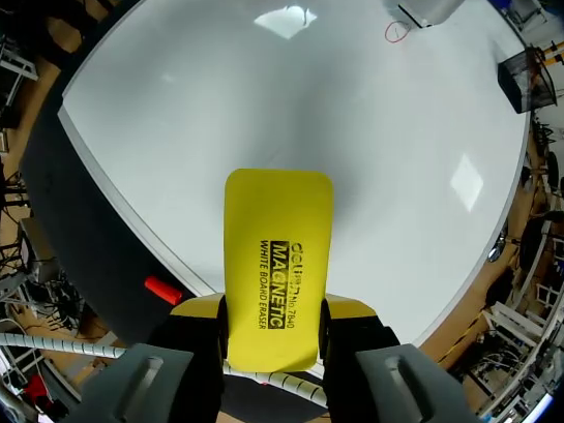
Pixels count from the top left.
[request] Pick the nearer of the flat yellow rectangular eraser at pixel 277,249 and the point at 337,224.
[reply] flat yellow rectangular eraser at pixel 277,249
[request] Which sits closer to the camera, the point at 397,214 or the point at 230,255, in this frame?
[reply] point at 230,255
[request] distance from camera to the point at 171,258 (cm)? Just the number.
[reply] 17.9
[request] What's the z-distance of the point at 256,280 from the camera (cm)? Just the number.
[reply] 8.7
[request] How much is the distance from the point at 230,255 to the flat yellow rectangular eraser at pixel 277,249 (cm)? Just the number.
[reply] 2.0
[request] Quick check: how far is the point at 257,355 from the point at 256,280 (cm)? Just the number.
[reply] 4.0
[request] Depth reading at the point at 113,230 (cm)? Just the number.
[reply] 17.8
